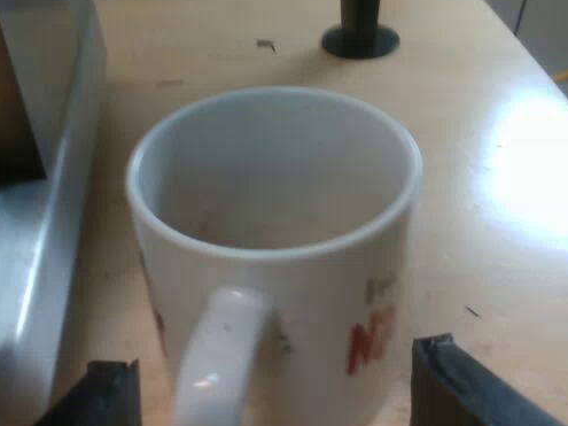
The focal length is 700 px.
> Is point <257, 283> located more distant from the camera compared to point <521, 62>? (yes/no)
no
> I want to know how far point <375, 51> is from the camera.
44.5 centimeters
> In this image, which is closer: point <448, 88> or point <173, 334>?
point <173, 334>
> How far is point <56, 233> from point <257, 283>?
11.2 centimeters
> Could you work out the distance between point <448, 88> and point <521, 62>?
5.6 centimeters
